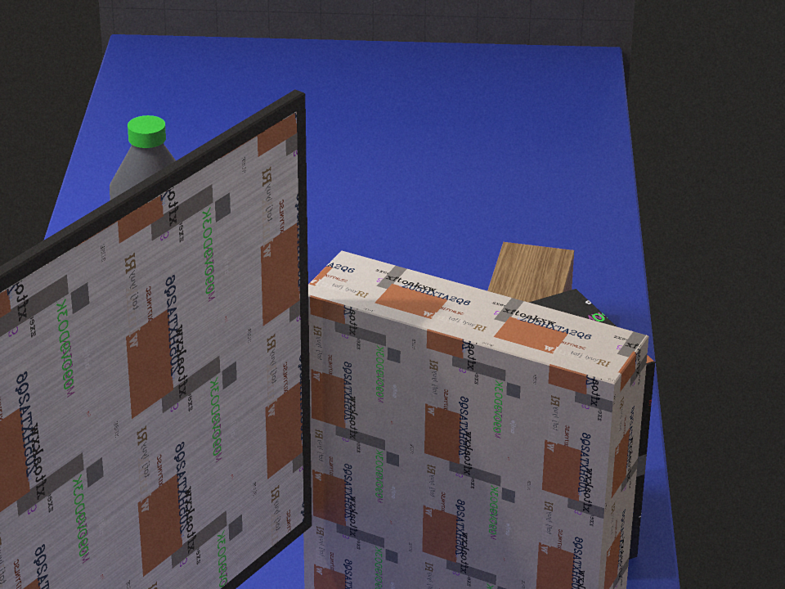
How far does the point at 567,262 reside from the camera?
1769 mm

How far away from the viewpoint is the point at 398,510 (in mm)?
1413

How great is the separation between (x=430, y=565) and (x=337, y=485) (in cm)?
8.1

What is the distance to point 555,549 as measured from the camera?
4.487 feet

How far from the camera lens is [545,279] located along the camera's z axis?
1748 mm

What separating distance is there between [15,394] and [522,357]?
321 millimetres

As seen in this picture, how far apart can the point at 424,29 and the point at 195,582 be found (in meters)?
1.03

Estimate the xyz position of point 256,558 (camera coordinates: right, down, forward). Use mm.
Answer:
(-88, 170, 1400)

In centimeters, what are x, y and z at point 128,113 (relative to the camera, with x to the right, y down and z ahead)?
(-25.9, -17.8, 213.3)

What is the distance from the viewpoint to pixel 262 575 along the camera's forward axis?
1559 millimetres

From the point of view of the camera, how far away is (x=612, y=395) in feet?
4.22

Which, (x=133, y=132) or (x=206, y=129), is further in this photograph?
(x=206, y=129)

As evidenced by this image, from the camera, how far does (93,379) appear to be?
119.2 centimetres

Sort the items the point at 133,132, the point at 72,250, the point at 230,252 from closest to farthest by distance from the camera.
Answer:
1. the point at 72,250
2. the point at 230,252
3. the point at 133,132

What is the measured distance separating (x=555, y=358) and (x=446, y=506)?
148 millimetres

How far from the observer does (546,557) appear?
54.12 inches

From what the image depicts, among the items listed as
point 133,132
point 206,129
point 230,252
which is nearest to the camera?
point 230,252

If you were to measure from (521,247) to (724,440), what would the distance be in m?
1.50

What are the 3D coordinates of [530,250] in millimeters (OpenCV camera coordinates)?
(113, -36, 1783)

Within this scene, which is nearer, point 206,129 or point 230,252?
point 230,252

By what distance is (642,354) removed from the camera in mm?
1320

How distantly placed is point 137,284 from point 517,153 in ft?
3.03
